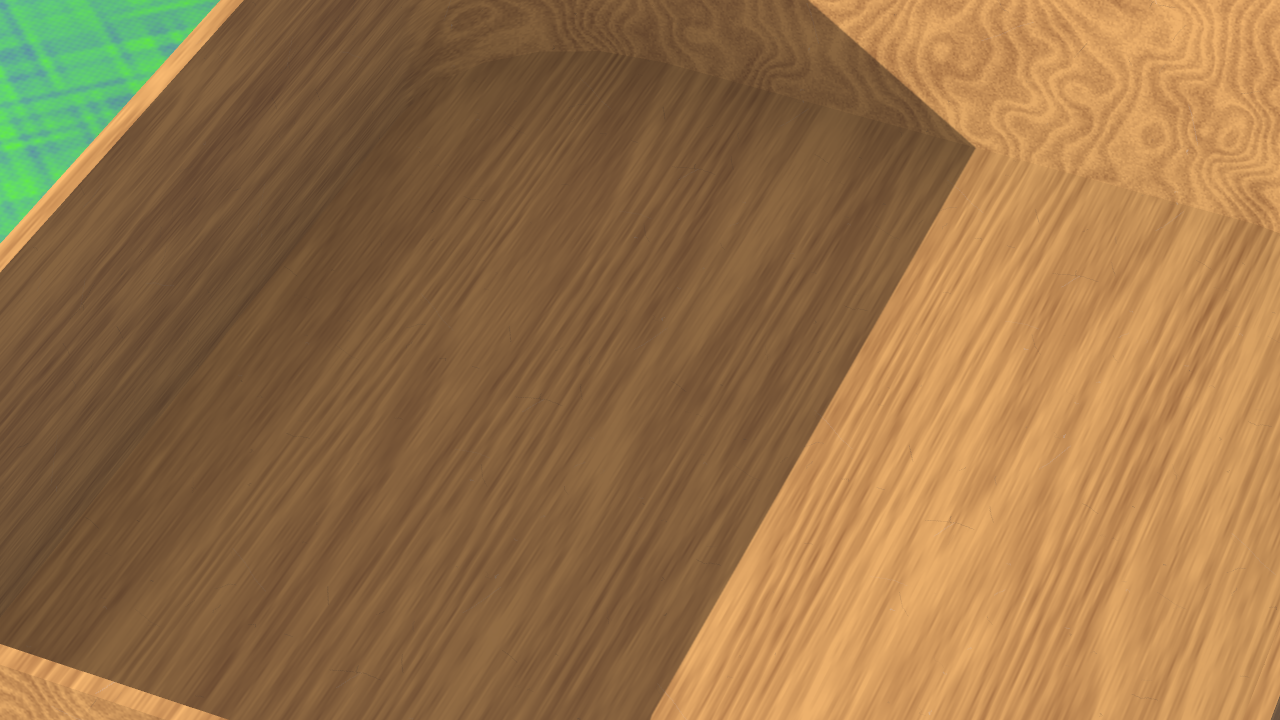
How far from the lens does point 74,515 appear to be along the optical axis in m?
0.556

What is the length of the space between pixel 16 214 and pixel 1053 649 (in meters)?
0.192

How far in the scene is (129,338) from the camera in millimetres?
557

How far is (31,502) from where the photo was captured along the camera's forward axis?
0.540 meters

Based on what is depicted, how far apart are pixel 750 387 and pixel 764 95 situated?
3.20 inches

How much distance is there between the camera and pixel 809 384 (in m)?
0.593

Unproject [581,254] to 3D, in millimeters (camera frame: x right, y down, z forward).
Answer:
(-10, -18, 616)

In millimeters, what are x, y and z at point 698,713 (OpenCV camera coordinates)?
(8, 51, 534)

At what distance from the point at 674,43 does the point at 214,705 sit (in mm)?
179

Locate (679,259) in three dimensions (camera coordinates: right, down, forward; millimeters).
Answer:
(7, -17, 617)

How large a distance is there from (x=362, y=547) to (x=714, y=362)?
0.236 feet

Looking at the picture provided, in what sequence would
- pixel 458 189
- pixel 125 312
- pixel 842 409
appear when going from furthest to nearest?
pixel 458 189 → pixel 842 409 → pixel 125 312

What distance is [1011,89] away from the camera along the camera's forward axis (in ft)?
2.087

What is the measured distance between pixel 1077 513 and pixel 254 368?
0.131 metres

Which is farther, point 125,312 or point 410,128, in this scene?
point 410,128

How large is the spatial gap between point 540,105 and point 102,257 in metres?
0.128

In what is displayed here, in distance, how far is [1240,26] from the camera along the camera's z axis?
2.007 feet

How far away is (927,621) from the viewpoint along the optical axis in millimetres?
552

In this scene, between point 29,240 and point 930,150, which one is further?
point 930,150

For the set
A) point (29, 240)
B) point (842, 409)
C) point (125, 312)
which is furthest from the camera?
point (842, 409)

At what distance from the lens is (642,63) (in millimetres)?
660

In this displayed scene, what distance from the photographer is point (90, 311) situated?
54.1 centimetres
